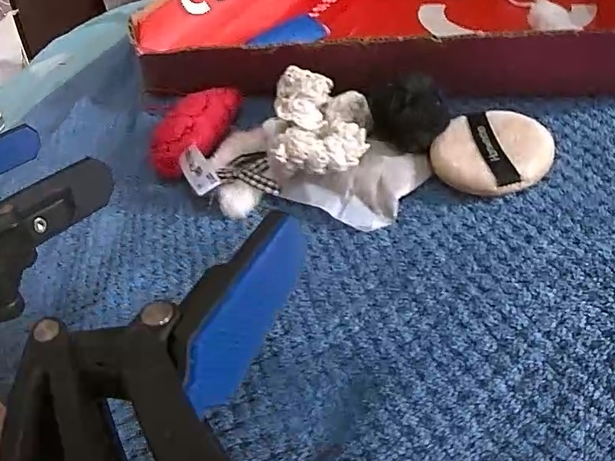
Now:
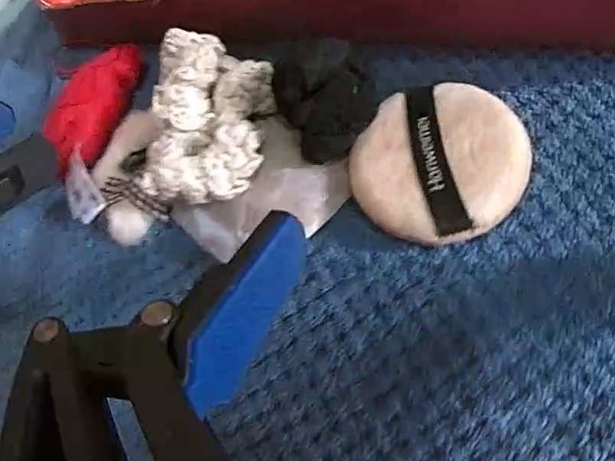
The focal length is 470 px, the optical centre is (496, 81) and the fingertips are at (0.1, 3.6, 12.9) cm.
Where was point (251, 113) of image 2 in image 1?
[354, 122]
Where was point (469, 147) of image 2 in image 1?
[514, 138]
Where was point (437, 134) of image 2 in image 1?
[491, 133]
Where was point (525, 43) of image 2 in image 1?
[542, 92]
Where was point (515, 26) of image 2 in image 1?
[535, 76]
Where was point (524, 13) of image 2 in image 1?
[541, 65]
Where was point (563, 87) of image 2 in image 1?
[571, 115]
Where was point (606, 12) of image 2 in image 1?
[594, 60]
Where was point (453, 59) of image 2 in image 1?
[493, 102]
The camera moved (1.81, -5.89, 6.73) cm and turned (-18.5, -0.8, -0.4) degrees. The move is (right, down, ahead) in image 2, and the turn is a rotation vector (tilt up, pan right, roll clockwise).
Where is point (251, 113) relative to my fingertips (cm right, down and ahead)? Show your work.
Match in image 1: (354, 122)
Lens distortion: significant, but it mostly cancels in the depth
Without the rotation = (354, 122) rotated by (18.5, 0.8, 0.4) degrees = (358, -33)
Parallax in y = -33 - 113 = -146 px
Pixels from centre = -33 - 81 = -114 px
Depth = (focal length * move down - pixels from centre * move ahead) / parallax = (470 * (-5.89) - (-114) * 6.73) / (-146) = (-2768.3 - (-767.22)) / (-146) = -2001.08 / (-146) = 13.7 cm
Right of the camera ~ -7.9 cm
Down from the camera ~ 1.0 cm
From the fingertips = (right, down, depth) - fingertips = (-7.9, 1.0, 13.7) - (0.1, 3.6, 12.9) = (-8.0, -2.6, 0.8) cm
Between the fingers? no
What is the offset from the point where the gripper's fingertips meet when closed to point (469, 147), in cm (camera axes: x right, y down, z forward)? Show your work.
Match in image 1: (514, 138)
Lens distortion: small
Without the rotation = (514, 138) rotated by (18.5, 0.8, 0.4) degrees = (521, -15)
Parallax in y = -15 - 147 = -162 px
Pixels from centre = -15 - 81 = -96 px
Depth = (focal length * move down - pixels from centre * move ahead) / parallax = (470 * (-5.89) - (-96) * 6.73) / (-162) = (-2768.3 - (-646.08)) / (-162) = -2122.22 / (-162) = 13.1 cm
Right of the camera = (x - centre x) * depth / focal length = (469 - 496) * 13.1 / 470 = -0.8 cm
Down from the camera = (y - centre y) * depth / focal length = (147 - 81) * 13.1 / 470 = 1.8 cm
From the fingertips = (right, down, depth) - fingertips = (-0.8, 1.8, 13.1) - (0.1, 3.6, 12.9) = (-0.9, -1.8, 0.2) cm
Between the fingers? maybe
